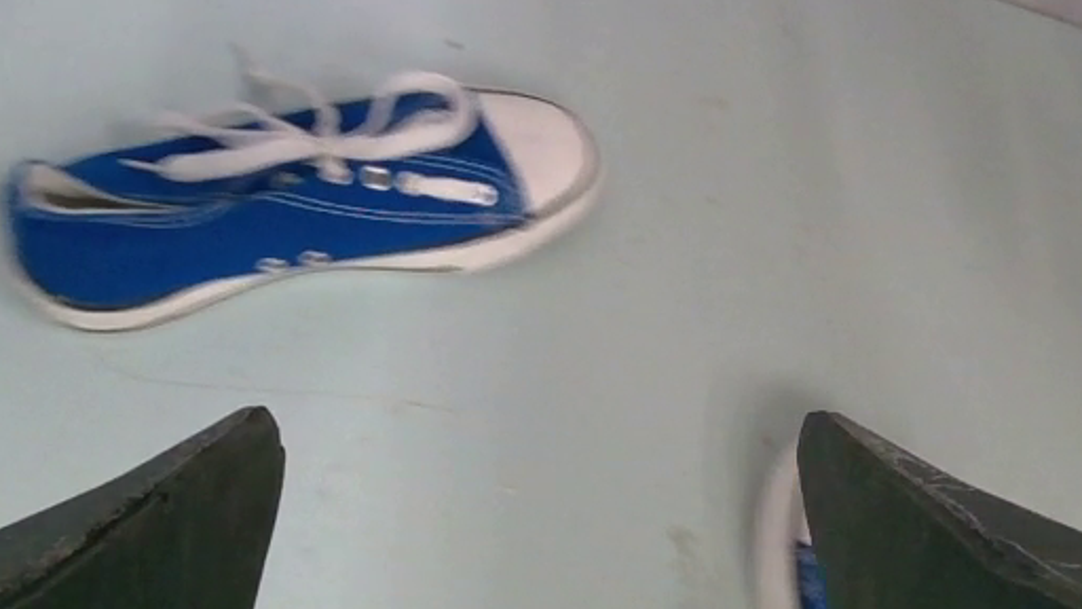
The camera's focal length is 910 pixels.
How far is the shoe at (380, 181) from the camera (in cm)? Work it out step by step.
Actual size: about 24.3 cm
Opposite edges: (14, 244), (593, 145)
Size in pixels = sqrt((593 - 14)^2 + (244 - 145)^2) = 587 px
Depth = focal length * actual size / size in pixels = 910 * 24.3 / 587 = 37.7 cm
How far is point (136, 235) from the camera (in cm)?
32.1
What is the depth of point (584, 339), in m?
0.429
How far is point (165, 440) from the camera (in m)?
0.349
